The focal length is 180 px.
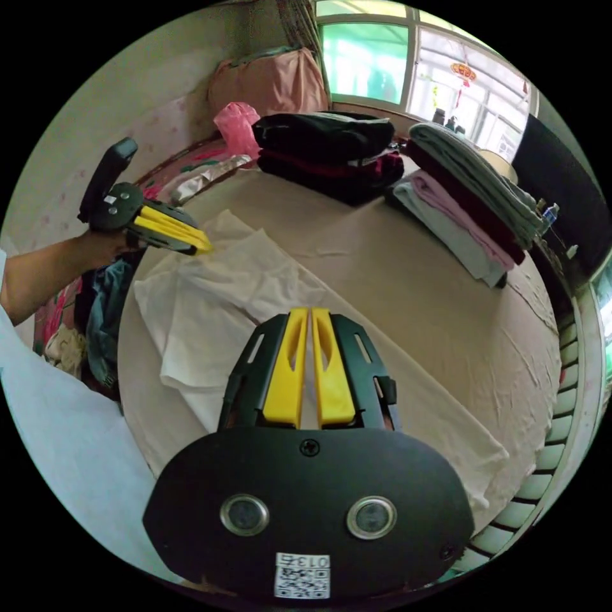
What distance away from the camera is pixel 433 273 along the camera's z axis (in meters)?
0.357

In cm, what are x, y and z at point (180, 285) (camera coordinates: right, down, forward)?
(-28.8, -6.0, 34.0)

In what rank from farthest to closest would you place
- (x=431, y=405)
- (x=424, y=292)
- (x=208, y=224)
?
(x=208, y=224) > (x=424, y=292) > (x=431, y=405)

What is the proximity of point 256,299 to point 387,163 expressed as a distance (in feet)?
1.813

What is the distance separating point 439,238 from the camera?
1.260 feet

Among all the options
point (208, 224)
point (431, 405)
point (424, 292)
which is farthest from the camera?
point (208, 224)

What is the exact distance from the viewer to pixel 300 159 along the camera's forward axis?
42.6 centimetres

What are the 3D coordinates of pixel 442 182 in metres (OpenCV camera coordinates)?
(0.344, -0.328, 0.301)

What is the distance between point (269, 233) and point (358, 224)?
0.734 ft

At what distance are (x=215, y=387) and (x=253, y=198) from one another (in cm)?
51.0

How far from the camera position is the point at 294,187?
48.6cm

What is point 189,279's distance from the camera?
34.6cm

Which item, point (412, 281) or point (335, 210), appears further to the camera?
point (335, 210)

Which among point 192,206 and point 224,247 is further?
point 192,206

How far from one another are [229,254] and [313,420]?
1.224 ft

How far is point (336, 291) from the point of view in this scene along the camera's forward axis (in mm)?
335

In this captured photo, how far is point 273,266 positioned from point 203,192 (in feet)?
1.593

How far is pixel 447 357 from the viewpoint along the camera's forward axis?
0.920 feet

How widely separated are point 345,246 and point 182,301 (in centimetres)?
37.9

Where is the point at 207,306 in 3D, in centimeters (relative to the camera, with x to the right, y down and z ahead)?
(-19.8, -1.1, 32.1)

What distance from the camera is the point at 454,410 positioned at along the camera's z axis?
23.8 centimetres

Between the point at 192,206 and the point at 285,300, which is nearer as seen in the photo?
the point at 285,300

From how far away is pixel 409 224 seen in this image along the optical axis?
0.422m
